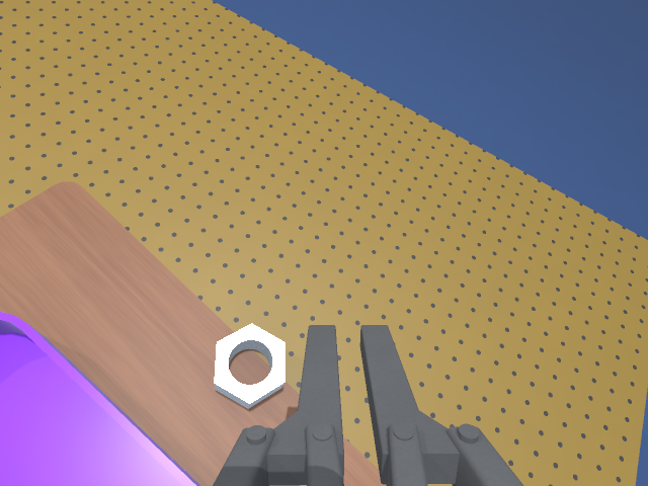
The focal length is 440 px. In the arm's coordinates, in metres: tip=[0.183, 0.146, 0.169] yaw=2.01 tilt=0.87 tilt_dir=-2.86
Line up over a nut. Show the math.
Nut: at (260, 344)
Where the gripper would land, going straight down: (297, 395)
Gap right in the picture: about -0.025 m
Gap up in the picture: about 0.025 m
Picture right, in the arm's axes = (cos(yaw), sin(yaw)) = (cos(2.01), sin(2.01)) = (-0.425, 0.905)
Picture up, in the arm's axes = (-sin(yaw), cos(yaw)) = (-0.905, -0.425)
Move = gap right * picture right + gap up * picture up = -0.025 * (-0.425, 0.905) + 0.025 * (-0.905, -0.425) = (-0.012, -0.033) m
New position = tip + move = (0.183, 0.146) + (-0.012, -0.033) = (0.171, 0.113) m
Distance to move = sqrt((-0.012)^2 + (-0.033)^2) = 0.035 m
Lined up to begin with (within 0.02 m)? 0.035 >= 0.02, so no
